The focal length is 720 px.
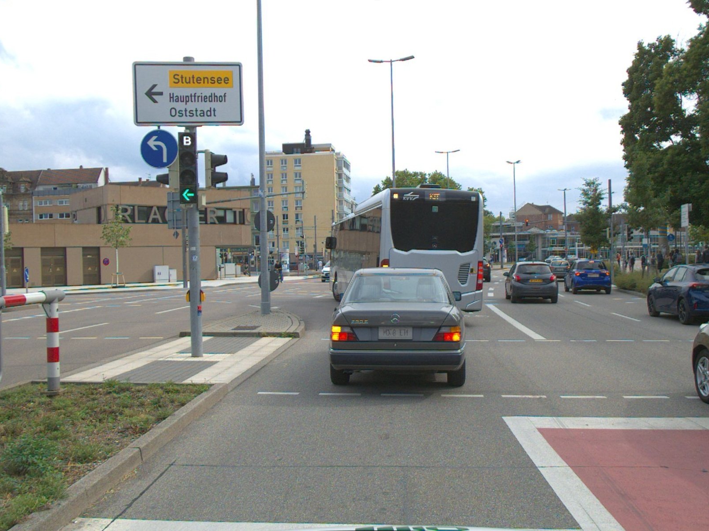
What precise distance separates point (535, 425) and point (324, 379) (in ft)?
11.8

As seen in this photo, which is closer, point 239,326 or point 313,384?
point 313,384

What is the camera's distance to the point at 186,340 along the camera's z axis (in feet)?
46.1

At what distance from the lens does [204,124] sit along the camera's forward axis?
11.4m

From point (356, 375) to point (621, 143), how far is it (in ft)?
170

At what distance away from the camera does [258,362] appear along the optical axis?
11104mm

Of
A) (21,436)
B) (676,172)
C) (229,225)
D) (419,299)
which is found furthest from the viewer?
(229,225)

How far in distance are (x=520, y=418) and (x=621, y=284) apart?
29182mm

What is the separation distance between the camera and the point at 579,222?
4991cm

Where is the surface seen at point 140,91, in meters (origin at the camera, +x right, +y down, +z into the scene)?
(-3.36, -2.60, 11.33)

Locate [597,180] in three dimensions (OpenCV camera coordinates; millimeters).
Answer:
(17115, -5701, 49826)

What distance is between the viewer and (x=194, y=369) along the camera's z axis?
36.0ft

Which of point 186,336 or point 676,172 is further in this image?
point 676,172

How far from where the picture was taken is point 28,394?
790 cm

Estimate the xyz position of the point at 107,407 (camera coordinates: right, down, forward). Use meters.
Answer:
(-2.52, 1.39, 7.38)

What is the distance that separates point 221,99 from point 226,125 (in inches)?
15.8

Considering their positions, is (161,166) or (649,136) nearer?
(161,166)

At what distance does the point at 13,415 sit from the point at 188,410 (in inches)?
63.4

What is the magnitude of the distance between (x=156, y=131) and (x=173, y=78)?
2.81 feet

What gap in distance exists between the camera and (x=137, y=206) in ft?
192

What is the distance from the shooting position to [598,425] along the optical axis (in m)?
6.67

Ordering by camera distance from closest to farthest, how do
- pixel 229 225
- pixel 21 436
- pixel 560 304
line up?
pixel 21 436 < pixel 560 304 < pixel 229 225

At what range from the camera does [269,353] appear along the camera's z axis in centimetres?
1213
